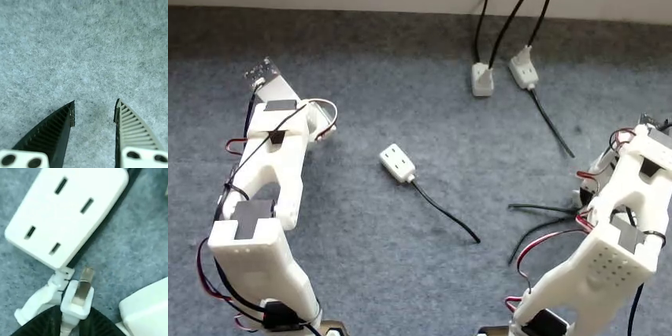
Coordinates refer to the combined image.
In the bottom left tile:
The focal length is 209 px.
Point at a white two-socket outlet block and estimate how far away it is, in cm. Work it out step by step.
Pixel: (67, 208)
Edges: (33, 182), (98, 225)
Span in the image = sqrt((98 - 33)**2 + (225 - 182)**2) = 78 px
Actual span ~ 2.9 cm
Depth = focal length * actual span / span in the image = 209 * 2.9 / 78 = 7.8 cm
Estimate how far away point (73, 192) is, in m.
0.077
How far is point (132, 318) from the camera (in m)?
0.105
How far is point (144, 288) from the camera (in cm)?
11.4
